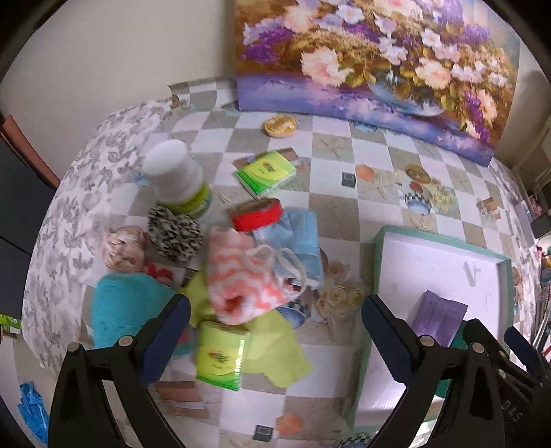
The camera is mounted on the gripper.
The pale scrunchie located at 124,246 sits 21.9 centimeters from the camera.
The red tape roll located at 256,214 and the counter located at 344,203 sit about 12.0 centimeters from each other.
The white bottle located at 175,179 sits 18.0 centimeters from the camera.
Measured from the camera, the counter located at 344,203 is 26.0 centimeters away.
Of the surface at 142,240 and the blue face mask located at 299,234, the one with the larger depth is the surface at 142,240.
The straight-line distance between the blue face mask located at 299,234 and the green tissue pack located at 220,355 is 13.9 centimeters.
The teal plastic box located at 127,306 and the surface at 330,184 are 26.9 centimeters apart.
